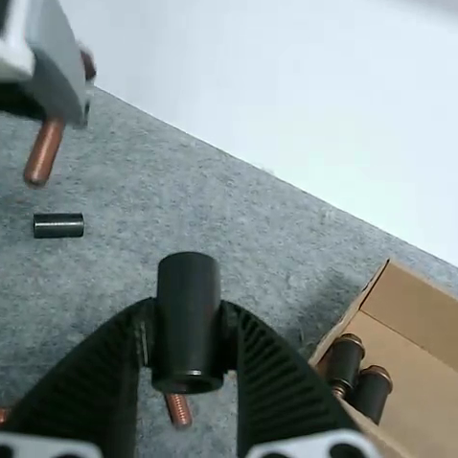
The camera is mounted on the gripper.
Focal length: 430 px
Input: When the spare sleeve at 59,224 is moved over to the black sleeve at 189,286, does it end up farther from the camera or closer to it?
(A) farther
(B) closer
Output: (B) closer
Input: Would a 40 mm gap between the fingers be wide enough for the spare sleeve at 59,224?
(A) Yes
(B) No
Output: (A) Yes
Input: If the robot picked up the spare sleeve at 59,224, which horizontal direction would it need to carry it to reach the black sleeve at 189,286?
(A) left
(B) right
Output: (B) right
